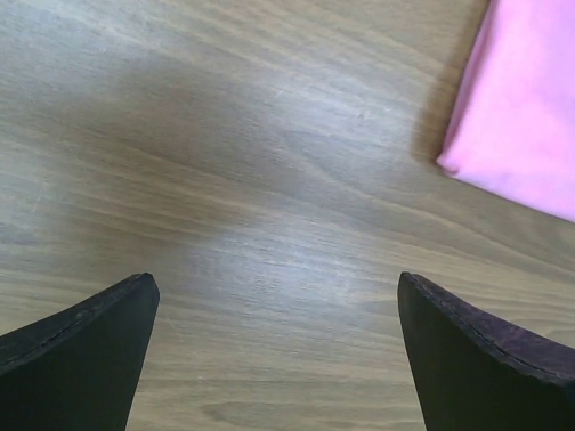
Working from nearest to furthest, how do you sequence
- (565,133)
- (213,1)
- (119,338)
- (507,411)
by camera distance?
(507,411), (119,338), (213,1), (565,133)

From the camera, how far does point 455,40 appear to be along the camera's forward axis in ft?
0.668

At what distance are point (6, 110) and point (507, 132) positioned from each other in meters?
0.210

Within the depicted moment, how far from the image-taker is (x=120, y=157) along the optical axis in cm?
17.2

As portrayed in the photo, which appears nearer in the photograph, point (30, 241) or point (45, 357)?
point (45, 357)

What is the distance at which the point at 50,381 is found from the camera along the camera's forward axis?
0.086 meters

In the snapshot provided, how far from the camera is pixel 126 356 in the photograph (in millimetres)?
124

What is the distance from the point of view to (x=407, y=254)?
226mm

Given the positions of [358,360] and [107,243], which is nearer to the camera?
[107,243]

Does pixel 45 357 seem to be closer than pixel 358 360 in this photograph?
Yes

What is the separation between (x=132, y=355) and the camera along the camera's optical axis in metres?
0.130

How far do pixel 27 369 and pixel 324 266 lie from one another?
148 mm

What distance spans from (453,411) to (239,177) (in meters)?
0.122

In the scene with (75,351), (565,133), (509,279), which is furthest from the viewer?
(509,279)

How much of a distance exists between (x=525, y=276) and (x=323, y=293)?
12.9cm

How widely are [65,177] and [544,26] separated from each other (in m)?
0.224

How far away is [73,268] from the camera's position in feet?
0.579

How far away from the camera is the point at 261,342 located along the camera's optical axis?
21.2cm

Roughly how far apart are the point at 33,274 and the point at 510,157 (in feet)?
0.708

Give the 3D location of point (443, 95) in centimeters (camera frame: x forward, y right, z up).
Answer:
(20.9, 7.3, 5.6)

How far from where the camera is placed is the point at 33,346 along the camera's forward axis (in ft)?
0.284

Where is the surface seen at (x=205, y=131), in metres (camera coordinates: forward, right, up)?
(0.179, -0.032, 0.033)

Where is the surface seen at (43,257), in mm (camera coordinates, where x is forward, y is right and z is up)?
(172, -94, -16)
